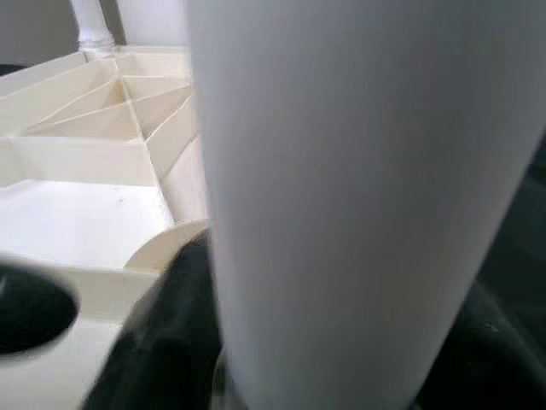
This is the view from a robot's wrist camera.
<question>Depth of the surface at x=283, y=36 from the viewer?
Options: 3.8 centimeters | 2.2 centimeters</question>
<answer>3.8 centimeters</answer>
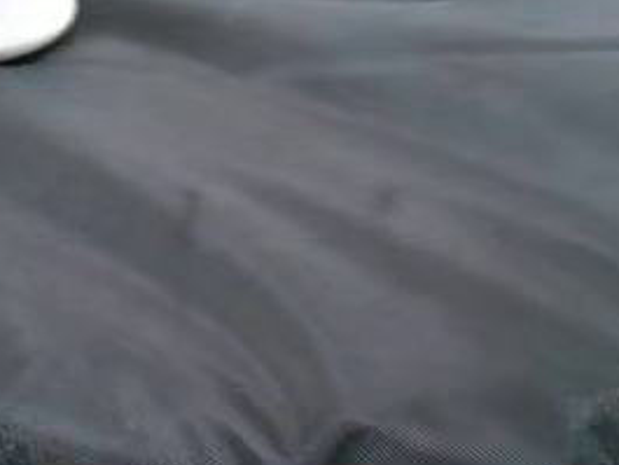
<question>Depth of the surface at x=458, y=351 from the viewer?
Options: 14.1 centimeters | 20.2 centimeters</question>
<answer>14.1 centimeters</answer>
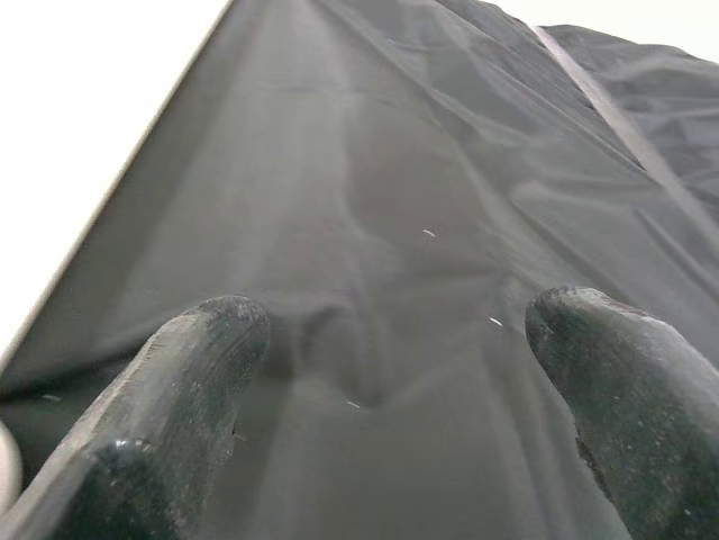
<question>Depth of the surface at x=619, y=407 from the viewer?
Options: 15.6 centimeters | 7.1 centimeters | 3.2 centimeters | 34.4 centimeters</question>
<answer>7.1 centimeters</answer>
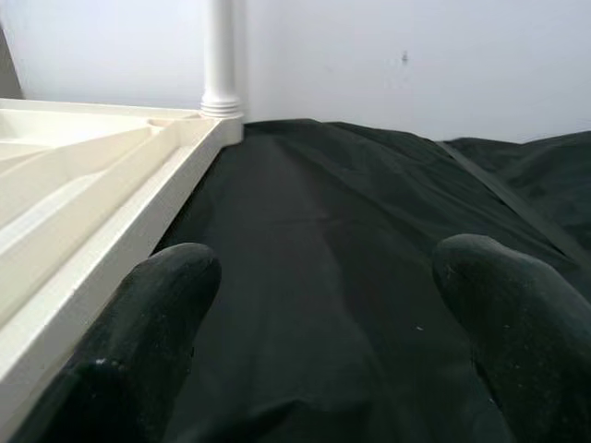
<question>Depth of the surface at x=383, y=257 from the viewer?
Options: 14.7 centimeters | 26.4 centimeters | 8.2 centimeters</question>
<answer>26.4 centimeters</answer>
